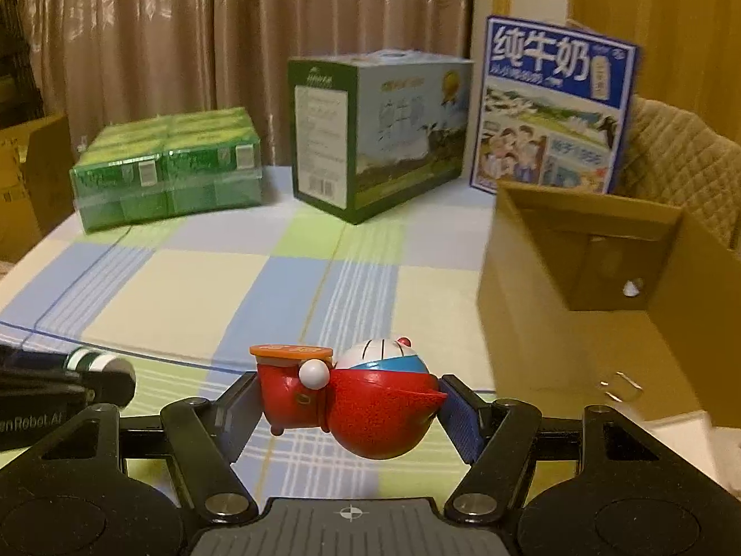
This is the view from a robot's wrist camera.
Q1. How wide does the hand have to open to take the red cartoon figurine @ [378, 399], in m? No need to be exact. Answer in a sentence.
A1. Edge to edge, the red cartoon figurine @ [378, 399] spans 0.03 meters.

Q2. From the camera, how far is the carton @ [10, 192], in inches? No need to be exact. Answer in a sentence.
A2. The distance from the camera to the carton @ [10, 192] is 34 inches.

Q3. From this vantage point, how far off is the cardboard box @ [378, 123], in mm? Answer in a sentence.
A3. The cardboard box @ [378, 123] is at a depth of 483 millimeters.

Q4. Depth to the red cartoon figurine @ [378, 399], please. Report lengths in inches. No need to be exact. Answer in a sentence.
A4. From where the picture was taken, the red cartoon figurine @ [378, 399] is about 5 inches away.

